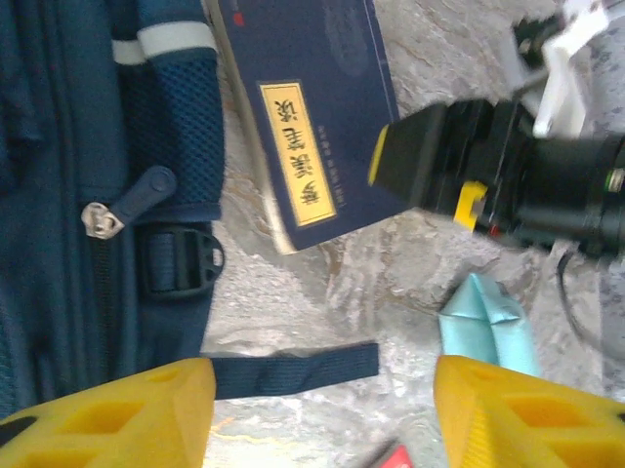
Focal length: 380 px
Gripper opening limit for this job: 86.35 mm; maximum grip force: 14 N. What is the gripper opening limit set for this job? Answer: The gripper opening limit is 86.35 mm.
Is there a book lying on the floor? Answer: Yes, there is.
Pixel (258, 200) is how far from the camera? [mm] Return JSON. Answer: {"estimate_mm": 248}
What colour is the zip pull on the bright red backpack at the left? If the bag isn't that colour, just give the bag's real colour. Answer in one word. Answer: Blue
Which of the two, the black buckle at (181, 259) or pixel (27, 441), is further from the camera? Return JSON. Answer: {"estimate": "black buckle at (181, 259)"}
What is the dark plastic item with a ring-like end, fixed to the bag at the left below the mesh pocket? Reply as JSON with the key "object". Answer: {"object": "buckle"}
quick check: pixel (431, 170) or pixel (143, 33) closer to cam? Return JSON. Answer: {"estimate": "pixel (143, 33)"}
